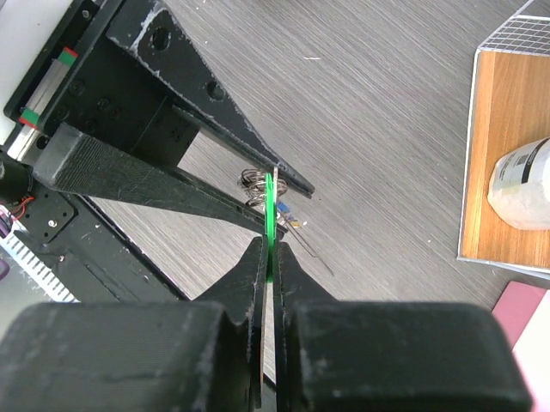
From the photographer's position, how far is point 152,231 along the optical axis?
0.484m

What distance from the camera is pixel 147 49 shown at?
0.372ft

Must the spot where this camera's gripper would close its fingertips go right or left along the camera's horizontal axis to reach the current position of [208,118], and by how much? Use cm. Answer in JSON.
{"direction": "left", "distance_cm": 2.6}

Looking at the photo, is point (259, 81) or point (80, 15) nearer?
point (80, 15)

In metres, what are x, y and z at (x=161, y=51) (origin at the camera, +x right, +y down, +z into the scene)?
(-0.040, -0.055, 0.118)

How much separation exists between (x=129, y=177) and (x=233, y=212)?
52mm

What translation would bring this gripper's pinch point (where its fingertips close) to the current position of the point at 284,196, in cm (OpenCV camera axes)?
(1.5, -3.2, 32.7)

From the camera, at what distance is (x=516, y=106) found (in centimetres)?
45.5

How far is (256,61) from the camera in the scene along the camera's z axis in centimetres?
49.0

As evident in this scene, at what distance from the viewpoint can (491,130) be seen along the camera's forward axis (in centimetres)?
45.5

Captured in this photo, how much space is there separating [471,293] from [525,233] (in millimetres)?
108

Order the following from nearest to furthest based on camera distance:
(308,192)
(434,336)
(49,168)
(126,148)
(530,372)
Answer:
(434,336)
(49,168)
(126,148)
(308,192)
(530,372)

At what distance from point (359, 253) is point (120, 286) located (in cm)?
34.2

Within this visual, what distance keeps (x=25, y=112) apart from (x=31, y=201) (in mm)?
462

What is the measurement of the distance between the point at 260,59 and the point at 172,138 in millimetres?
363

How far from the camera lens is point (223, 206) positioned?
163 millimetres

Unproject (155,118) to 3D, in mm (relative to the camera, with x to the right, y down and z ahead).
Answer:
(-56, -40, 154)

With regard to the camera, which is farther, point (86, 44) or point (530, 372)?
point (530, 372)

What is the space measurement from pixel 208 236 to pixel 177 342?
1.498ft

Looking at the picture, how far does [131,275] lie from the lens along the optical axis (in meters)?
0.481

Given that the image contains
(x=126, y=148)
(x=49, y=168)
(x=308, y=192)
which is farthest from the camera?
(x=308, y=192)

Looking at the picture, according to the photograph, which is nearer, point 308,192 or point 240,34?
point 308,192

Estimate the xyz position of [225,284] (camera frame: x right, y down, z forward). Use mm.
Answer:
(-14, 21, 91)

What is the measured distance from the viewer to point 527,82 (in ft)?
1.495

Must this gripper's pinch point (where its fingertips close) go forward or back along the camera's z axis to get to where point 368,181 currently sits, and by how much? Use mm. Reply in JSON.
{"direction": "forward", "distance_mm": 322}

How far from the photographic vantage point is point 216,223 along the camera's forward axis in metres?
0.480

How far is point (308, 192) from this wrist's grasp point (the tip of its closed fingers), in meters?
0.051
